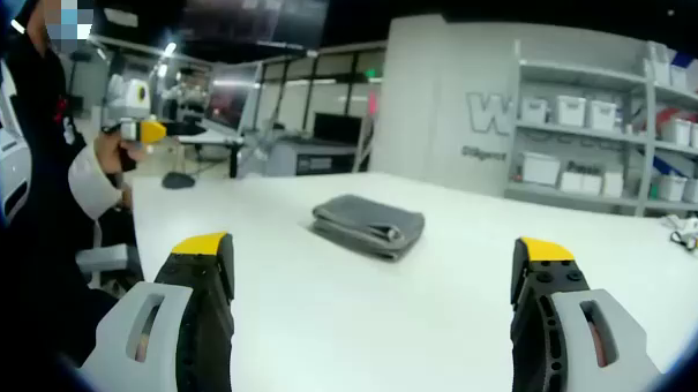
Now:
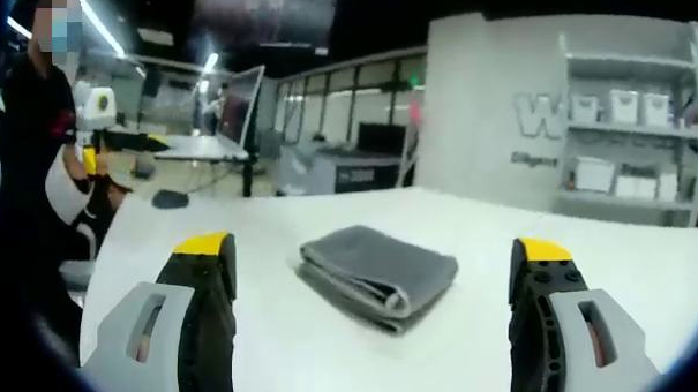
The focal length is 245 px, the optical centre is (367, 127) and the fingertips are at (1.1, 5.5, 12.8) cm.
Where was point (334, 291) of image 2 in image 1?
[344, 236]
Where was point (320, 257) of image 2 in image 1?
[331, 214]
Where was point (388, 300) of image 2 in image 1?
[389, 232]
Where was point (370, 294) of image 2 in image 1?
[373, 234]
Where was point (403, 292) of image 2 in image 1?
[397, 228]
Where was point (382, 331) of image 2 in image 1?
[380, 260]
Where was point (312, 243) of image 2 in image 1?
[321, 206]
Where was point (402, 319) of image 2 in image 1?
[396, 249]
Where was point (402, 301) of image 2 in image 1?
[398, 233]
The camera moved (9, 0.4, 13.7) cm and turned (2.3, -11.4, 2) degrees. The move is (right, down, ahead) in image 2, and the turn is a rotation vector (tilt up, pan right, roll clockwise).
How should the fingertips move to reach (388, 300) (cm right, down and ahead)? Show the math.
In image 1: (389, 232)
Lens distortion: noticeable, but triangulation still works here
Corrected for the turn = (389, 232) rotated by (-2.3, 11.4, -2) degrees = (445, 247)
Shift in x = 445 − 388 = 57 px
Pixels from centre = 445 − 367 = 78 px
Depth = (focal length × move right − pixels from centre × move ahead) / shift = (245 × 9 − 78 × 13.7) / 57 = (2205 − 1068.6) / 57 = 1136.4 / 57 = 19.9 cm
Right of the camera ≈ 2.1 cm
Down from the camera ≈ 17.2 cm
From the fingertips = (right, down, depth) − fingertips = (2.1, 17.2, 19.9) − (1.1, 5.5, 12.8) = (1.0, 11.7, 7.1) cm
Between the fingers? no
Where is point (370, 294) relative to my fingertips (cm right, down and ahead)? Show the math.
In image 1: (373, 234)
Lens distortion: noticeable, but triangulation still works here
Corrected for the turn = (373, 234) rotated by (-2.3, 11.4, -2) degrees = (427, 248)
Shift in x = 427 − 370 = 57 px
Pixels from centre = 427 − 367 = 60 px
Depth = (focal length × move right − pixels from centre × move ahead) / shift = (245 × 9 − 60 × 13.7) / 57 = (2205 − 822) / 57 = 1383 / 57 = 24.3 cm
Right of the camera ≈ 0.4 cm
Down from the camera ≈ 19.9 cm
From the fingertips = (right, down, depth) − fingertips = (0.4, 19.9, 24.3) − (1.1, 5.5, 12.8) = (-0.7, 14.4, 11.5) cm
Between the fingers? no
